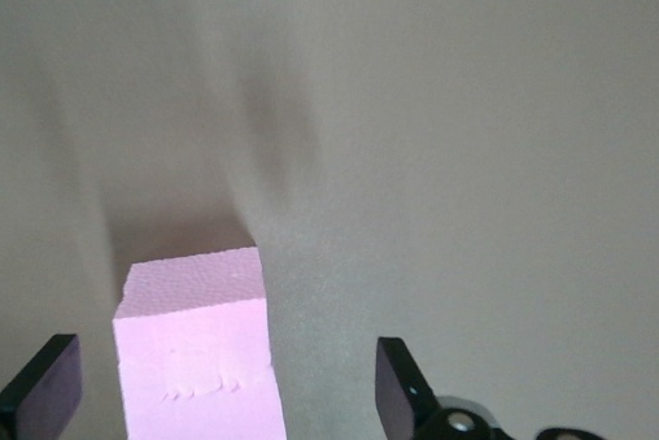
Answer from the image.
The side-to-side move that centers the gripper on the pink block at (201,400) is one centimetre left.
